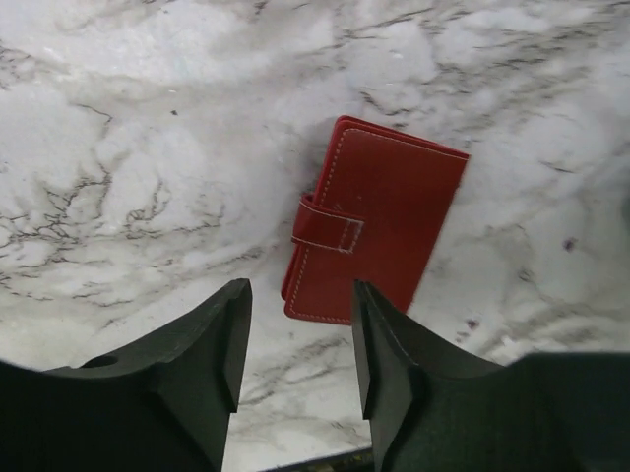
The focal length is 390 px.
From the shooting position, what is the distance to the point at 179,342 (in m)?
0.085

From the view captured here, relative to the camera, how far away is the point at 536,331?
10.58 inches

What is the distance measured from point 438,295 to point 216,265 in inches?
5.39

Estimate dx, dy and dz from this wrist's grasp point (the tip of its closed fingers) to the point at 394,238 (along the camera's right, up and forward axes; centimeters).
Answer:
(4.5, 2.0, 4.7)

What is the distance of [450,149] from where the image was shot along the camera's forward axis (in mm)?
184

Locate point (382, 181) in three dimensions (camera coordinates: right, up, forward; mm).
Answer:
(30, 28, 183)

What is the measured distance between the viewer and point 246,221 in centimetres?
20.4

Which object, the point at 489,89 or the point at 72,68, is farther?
the point at 489,89

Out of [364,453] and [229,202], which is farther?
[364,453]

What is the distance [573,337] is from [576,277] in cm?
5.2

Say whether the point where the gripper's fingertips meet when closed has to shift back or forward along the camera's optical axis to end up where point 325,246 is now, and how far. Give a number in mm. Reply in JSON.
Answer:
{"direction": "forward", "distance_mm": 40}

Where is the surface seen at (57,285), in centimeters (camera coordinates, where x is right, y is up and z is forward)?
(-13.6, -2.4, 20.0)

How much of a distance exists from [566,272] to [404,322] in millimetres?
208

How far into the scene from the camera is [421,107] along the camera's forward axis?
19.6 cm

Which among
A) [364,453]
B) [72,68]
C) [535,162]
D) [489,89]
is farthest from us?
[364,453]

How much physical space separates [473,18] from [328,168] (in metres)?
0.102

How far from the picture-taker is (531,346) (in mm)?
273

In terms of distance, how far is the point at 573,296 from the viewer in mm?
262

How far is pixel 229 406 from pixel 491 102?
7.47 inches

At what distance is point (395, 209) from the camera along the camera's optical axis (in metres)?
0.190

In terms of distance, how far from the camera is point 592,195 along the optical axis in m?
0.233

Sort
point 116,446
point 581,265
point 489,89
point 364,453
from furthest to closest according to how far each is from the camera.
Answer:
point 364,453 > point 581,265 > point 489,89 > point 116,446

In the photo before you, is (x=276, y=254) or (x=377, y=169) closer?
(x=377, y=169)

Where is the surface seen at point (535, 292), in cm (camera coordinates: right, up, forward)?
(14.4, -3.4, 25.5)

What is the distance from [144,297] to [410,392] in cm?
17.9

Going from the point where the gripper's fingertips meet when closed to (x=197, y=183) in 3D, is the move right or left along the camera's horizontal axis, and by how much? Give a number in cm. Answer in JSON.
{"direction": "left", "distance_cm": 5.3}

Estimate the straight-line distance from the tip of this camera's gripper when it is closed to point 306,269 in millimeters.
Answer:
46
